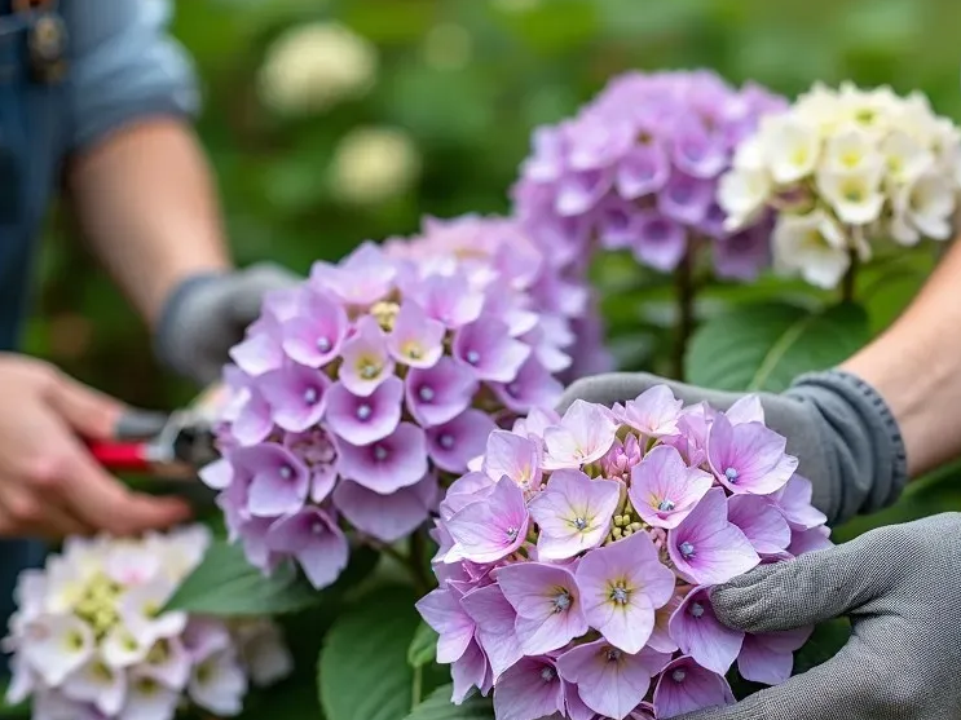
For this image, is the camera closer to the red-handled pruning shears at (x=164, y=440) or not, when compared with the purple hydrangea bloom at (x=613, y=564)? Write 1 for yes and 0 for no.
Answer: 0
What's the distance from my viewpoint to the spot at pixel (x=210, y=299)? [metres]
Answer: 1.256m
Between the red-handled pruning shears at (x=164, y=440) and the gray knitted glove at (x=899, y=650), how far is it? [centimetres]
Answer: 50.4cm
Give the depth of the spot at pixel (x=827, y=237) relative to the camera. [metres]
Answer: 1.068m
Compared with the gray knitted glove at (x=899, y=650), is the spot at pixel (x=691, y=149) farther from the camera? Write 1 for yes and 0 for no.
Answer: 1
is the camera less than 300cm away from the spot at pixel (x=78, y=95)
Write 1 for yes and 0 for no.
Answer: 1
